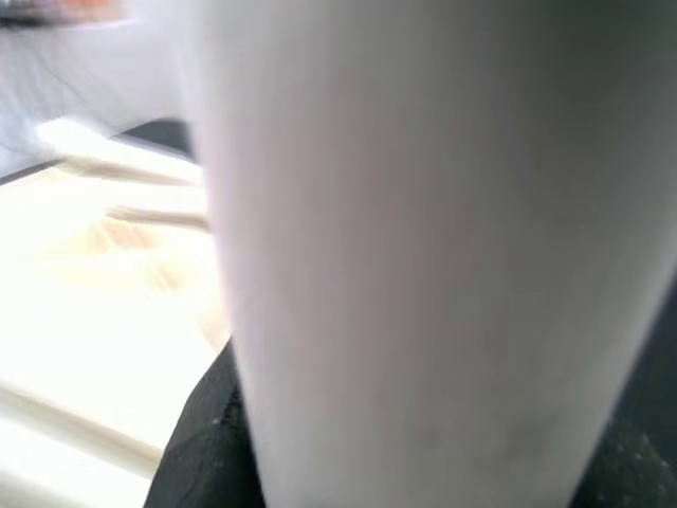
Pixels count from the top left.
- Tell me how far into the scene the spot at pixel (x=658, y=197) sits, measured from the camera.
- 0.046 metres.
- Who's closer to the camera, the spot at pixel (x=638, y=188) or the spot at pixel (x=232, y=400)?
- The spot at pixel (x=638, y=188).
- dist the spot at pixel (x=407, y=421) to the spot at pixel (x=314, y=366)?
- 0.015 metres.
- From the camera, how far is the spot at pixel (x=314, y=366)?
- 0.061 metres.
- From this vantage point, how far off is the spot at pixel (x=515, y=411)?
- 0.060 metres.
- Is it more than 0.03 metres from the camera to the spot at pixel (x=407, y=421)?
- Yes.
